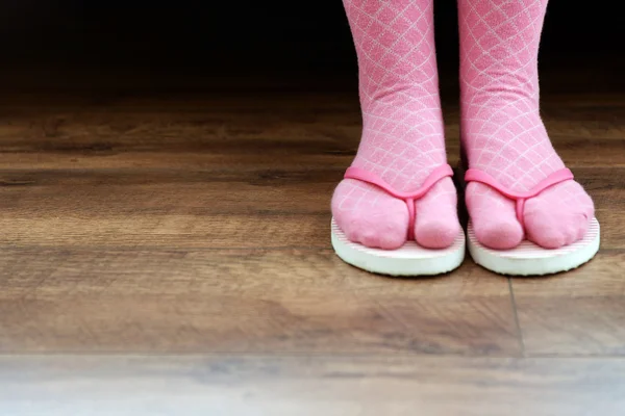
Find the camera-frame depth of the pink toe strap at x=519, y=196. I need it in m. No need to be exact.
0.79 meters

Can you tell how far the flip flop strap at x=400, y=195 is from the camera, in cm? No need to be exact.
80 centimeters

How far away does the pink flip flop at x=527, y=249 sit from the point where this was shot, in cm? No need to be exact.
77 centimeters

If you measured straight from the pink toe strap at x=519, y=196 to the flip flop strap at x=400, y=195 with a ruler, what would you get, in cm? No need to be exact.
9 centimeters

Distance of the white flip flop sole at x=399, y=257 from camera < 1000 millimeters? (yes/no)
yes

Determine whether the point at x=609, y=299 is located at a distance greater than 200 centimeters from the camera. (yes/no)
no

